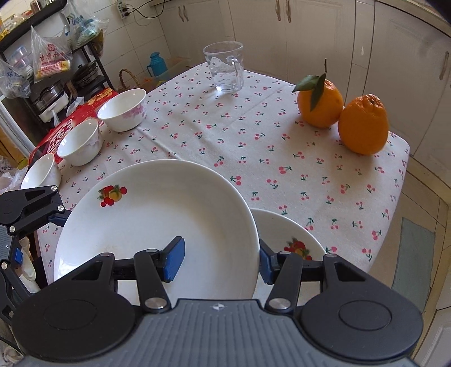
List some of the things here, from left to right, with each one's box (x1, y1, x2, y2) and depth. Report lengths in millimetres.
- white bowl: [21, 153, 61, 189], 351 mm
- white bowl: [57, 119, 103, 166], 389 mm
- plastic bag: [67, 97, 84, 117], 932 mm
- metal pot: [72, 61, 97, 85], 1093 mm
- metal pot: [74, 68, 98, 88], 1156 mm
- white bowl: [98, 88, 147, 132], 342 mm
- blue thermos jug: [147, 52, 167, 77], 1453 mm
- clear glass mug: [203, 41, 244, 93], 339 mm
- orange fruit: [297, 79, 344, 128], 265 mm
- orange fruit: [338, 94, 389, 155], 222 mm

